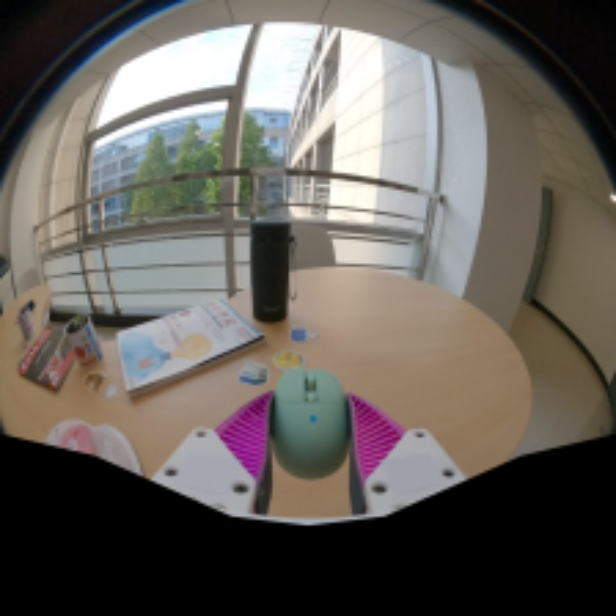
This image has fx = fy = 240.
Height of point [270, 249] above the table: 16.4 centimetres
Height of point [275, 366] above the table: 0.0 centimetres
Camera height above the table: 28.3 centimetres
